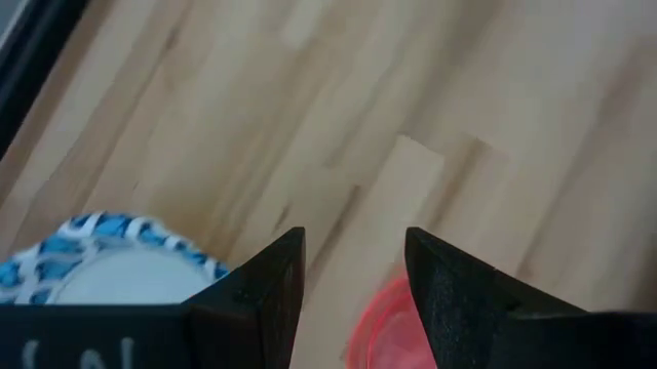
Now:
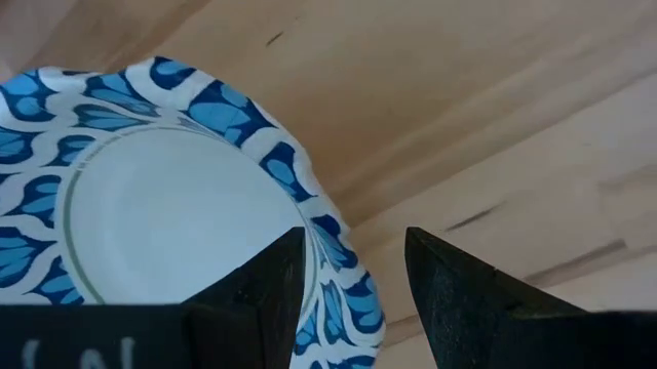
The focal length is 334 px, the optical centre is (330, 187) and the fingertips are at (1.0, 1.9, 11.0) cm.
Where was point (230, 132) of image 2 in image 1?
[118, 231]
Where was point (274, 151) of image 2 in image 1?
[143, 226]
